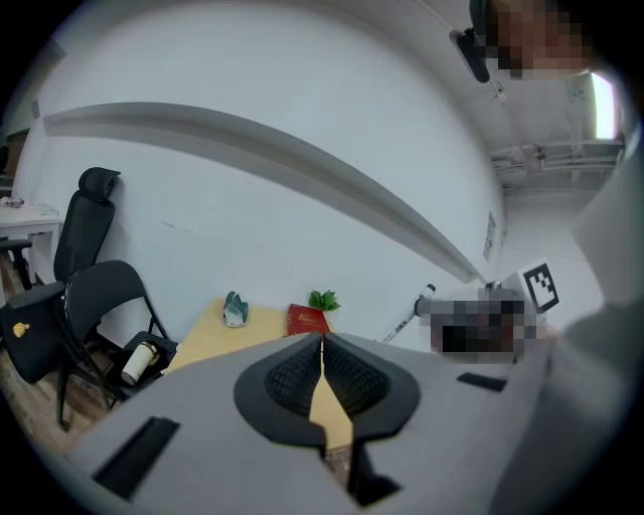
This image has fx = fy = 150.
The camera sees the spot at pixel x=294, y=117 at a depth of 0.474 m.
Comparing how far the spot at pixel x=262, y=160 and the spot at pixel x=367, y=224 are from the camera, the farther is the spot at pixel x=367, y=224.
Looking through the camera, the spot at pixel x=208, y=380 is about 0.043 m away.
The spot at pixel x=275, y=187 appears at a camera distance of 0.651 m.
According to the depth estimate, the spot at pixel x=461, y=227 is 0.978 m from the camera.
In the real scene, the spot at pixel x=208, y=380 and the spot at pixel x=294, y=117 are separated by 0.752 m, point to point.
